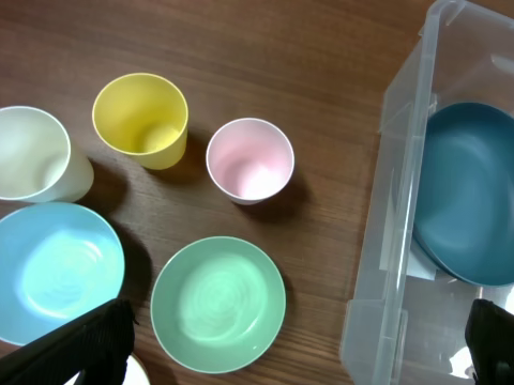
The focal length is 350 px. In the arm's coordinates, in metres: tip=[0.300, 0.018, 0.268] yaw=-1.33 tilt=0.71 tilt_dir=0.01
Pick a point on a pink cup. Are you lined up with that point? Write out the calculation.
Pink cup: pixel (251, 156)
Spot straight below the gripper: (249, 284)
Error right in the image ≈ -0.005 m
Error up in the image ≈ 0.135 m
Image right, in the arm's axes = (cos(yaw), sin(yaw)) = (cos(-1.33), sin(-1.33)) = (0.238, -0.971)
Image up, in the arm's axes = (-sin(yaw), cos(yaw)) = (0.971, 0.238)
Move = error right × image right + error up × image up = -0.005 × (0.238, -0.971) + 0.135 × (0.971, 0.238) = (0.130, 0.037) m
New position = tip + move = (0.300, 0.018) + (0.130, 0.037) = (0.430, 0.055) m
Distance to move = √(0.130² + 0.037²) = 0.135 m
Lined up (within 0.02 m)? 0.135 ≥ 0.02, so no
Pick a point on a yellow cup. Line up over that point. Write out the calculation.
Yellow cup: pixel (141, 106)
Spot straight below the gripper: (249, 284)
Error right in the image ≈ -0.115 m
Error up in the image ≈ 0.169 m
Image right, in the arm's axes = (cos(yaw), sin(yaw)) = (cos(-1.33), sin(-1.33)) = (0.238, -0.971)
Image up, in the arm's axes = (-sin(yaw), cos(yaw)) = (0.971, 0.238)
Move = error right × image right + error up × image up = -0.115 × (0.238, -0.971) + 0.169 × (0.971, 0.238) = (0.137, 0.152) m
New position = tip + move = (0.300, 0.018) + (0.137, 0.152) = (0.437, 0.170) m
Distance to move = √(0.137² + 0.152²) = 0.205 m
Lined up before the move (within 0.02 m)? 0.205 ≥ 0.02, so no
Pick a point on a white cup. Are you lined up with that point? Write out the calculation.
White cup: pixel (25, 165)
Spot straight below the gripper: (249, 284)
Error right in the image ≈ -0.214 m
Error up in the image ≈ 0.106 m
Image right, in the arm's axes = (cos(yaw), sin(yaw)) = (cos(-1.33), sin(-1.33)) = (0.238, -0.971)
Image up, in the arm's axes = (-sin(yaw), cos(yaw)) = (0.971, 0.238)
Move = error right × image right + error up × image up = -0.214 × (0.238, -0.971) + 0.106 × (0.971, 0.238) = (0.052, 0.233) m
New position = tip + move = (0.300, 0.018) + (0.052, 0.233) = (0.352, 0.251) m
Distance to move = √(0.052² + 0.233²) = 0.239 m
Lined up (within 0.02 m)? 0.239 ≥ 0.02, so no
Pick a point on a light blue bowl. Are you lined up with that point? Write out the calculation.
Light blue bowl: pixel (46, 262)
Spot straight below the gripper: (249, 284)
Error right in the image ≈ -0.193 m
Error up in the image ≈ 0.018 m
Image right, in the arm's axes = (cos(yaw), sin(yaw)) = (cos(-1.33), sin(-1.33)) = (0.238, -0.971)
Image up, in the arm's axes = (-sin(yaw), cos(yaw)) = (0.971, 0.238)
Move = error right × image right + error up × image up = -0.193 × (0.238, -0.971) + 0.018 × (0.971, 0.238) = (-0.028, 0.192) m
New position = tip + move = (0.300, 0.018) + (-0.028, 0.192) = (0.272, 0.210) m
Distance to move = √((-0.028)² + 0.192²) = 0.194 m
Lined up (within 0.02 m)? 0.194 ≥ 0.02, so no
